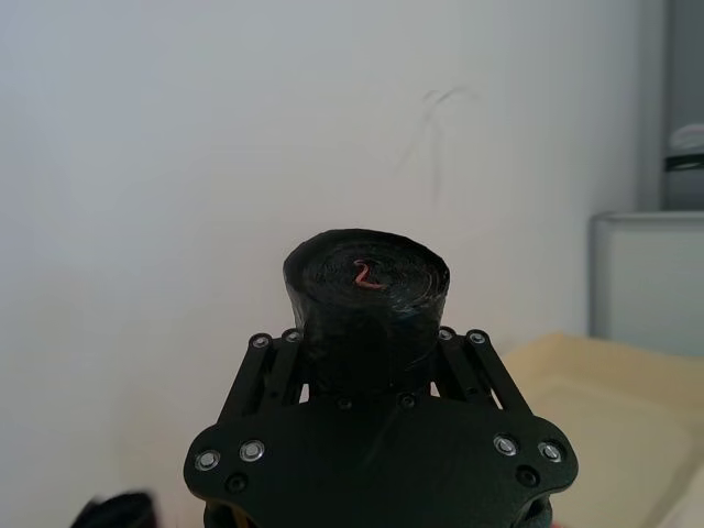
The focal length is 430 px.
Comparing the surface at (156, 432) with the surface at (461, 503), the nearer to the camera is the surface at (461, 503).
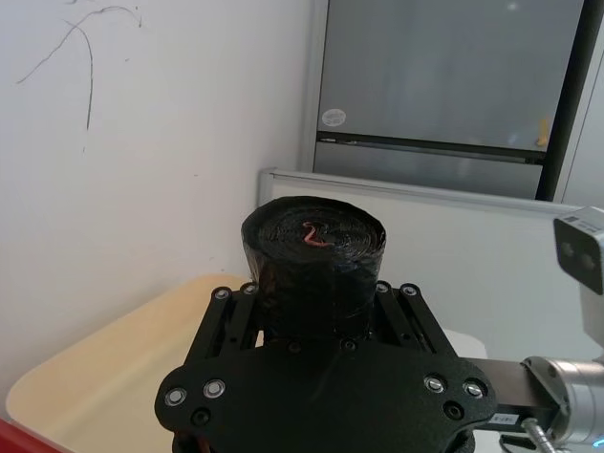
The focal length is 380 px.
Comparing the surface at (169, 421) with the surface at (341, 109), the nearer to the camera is the surface at (169, 421).
